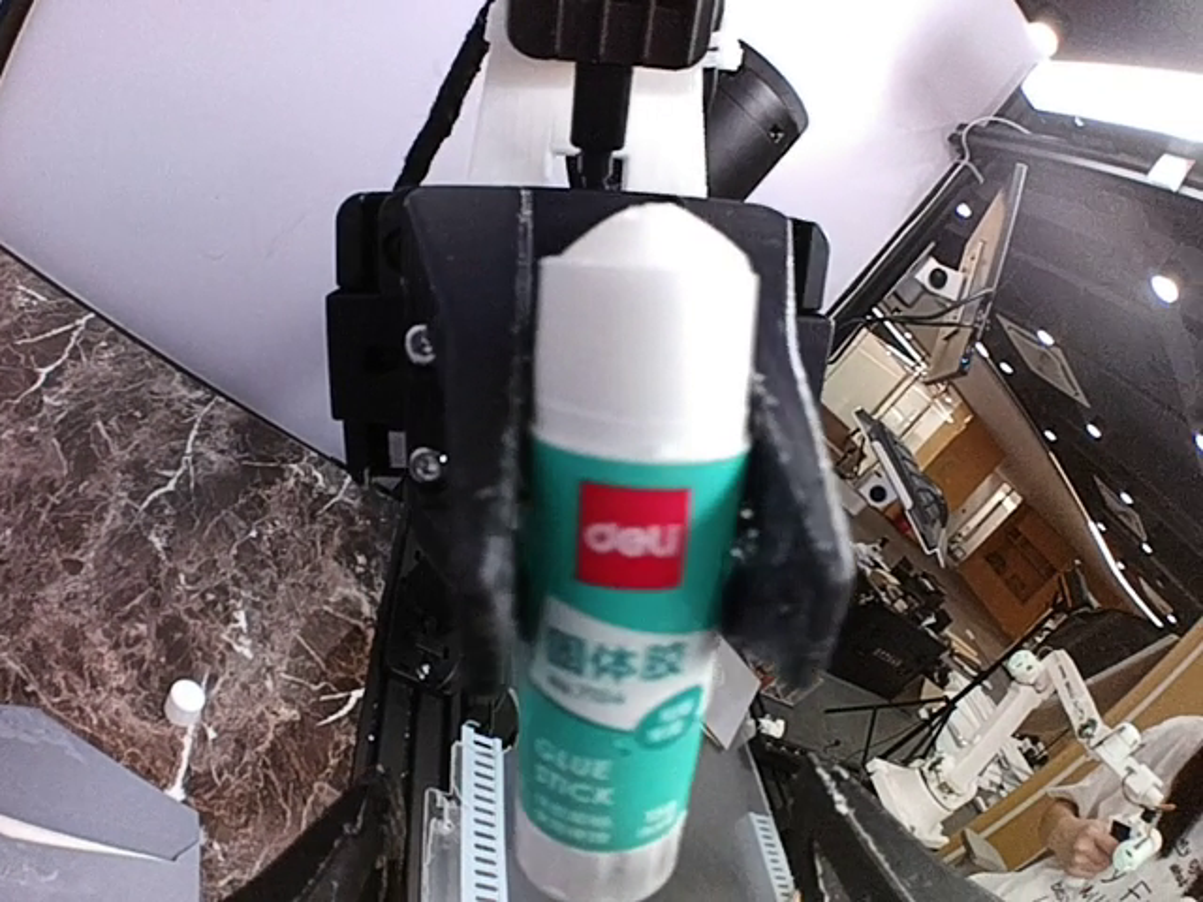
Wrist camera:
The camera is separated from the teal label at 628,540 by 5.7cm.
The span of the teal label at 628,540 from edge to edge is 1.8cm.
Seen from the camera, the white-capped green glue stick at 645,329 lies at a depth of 5.3cm.
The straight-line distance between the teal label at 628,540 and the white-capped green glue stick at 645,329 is 1.8cm.
